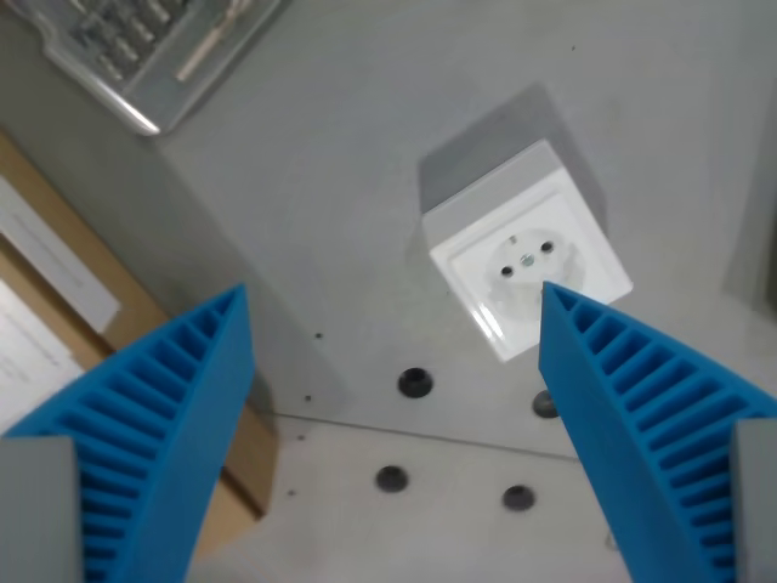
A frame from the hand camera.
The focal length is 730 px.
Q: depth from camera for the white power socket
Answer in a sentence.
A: The camera is 11.3 in from the white power socket.
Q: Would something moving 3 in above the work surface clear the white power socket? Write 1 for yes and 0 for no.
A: 1
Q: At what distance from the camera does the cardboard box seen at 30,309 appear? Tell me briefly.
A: Roughly 11.4 in.
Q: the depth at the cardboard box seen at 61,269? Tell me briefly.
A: Depth: 11.8 in.
